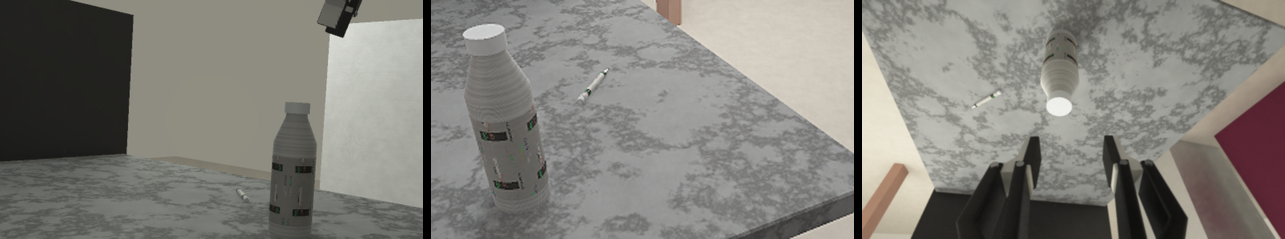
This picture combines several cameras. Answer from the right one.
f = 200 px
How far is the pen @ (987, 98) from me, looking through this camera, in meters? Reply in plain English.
In camera coordinates, the pen @ (987, 98) has a depth of 0.418 meters.
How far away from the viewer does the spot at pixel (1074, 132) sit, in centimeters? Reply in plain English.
The spot at pixel (1074, 132) appears at a camera distance of 51.8 centimeters.
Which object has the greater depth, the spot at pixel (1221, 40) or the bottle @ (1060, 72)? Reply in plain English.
Between the spot at pixel (1221, 40) and the bottle @ (1060, 72), the one lying at greater depth is the spot at pixel (1221, 40).
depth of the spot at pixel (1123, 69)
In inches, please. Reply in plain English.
The distance between the lens and the spot at pixel (1123, 69) is 15.1 inches.
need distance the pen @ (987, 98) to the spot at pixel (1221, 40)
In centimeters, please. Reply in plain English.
The pen @ (987, 98) and the spot at pixel (1221, 40) sit about 45.5 centimeters from each other.
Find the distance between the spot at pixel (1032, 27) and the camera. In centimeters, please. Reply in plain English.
The camera sees the spot at pixel (1032, 27) at a depth of 32.2 centimeters.
